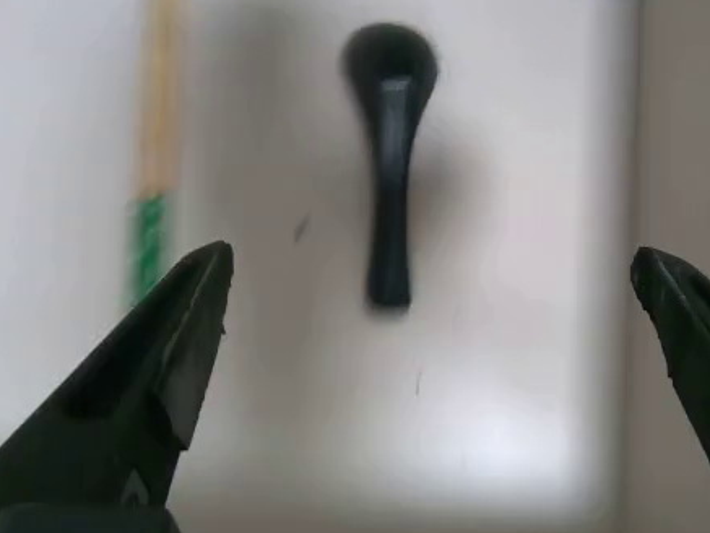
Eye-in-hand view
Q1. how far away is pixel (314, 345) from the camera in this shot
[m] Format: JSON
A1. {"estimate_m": 0.266}

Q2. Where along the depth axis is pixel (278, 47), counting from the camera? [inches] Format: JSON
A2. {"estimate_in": 11.2}

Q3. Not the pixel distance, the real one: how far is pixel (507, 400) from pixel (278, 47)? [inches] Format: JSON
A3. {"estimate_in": 8.6}

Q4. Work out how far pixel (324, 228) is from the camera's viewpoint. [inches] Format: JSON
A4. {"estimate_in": 10.8}

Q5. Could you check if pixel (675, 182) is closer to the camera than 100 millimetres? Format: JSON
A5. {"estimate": false}

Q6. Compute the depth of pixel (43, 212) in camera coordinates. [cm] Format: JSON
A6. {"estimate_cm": 26.5}

